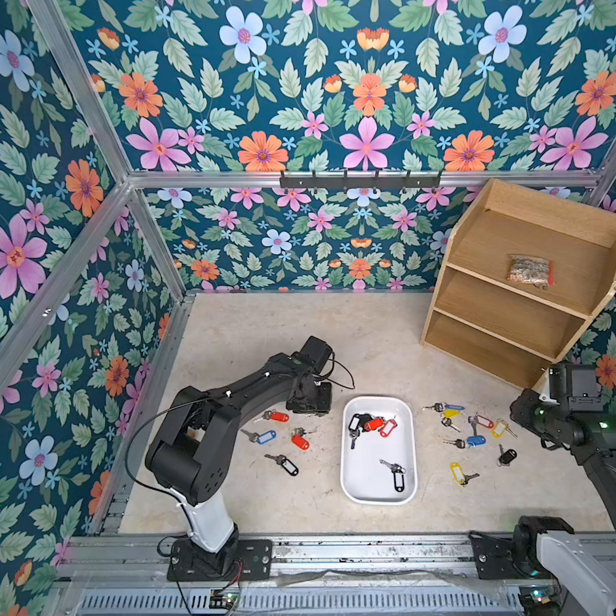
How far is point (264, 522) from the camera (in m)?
0.816
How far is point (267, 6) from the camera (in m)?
0.695
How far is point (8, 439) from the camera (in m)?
0.650
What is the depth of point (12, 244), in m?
0.650
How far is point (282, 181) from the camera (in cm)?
93.4
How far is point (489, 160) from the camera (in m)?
0.932
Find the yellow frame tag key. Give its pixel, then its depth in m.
(462, 478), 0.852 m
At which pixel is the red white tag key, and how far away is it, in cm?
(475, 420), 94.4 cm
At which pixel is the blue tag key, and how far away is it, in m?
(479, 440), 0.912 m
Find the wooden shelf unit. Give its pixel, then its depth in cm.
(525, 269), 79.9 cm
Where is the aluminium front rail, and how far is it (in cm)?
(75, 561), 76.6 cm
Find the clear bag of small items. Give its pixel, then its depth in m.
(540, 272), 0.787 m
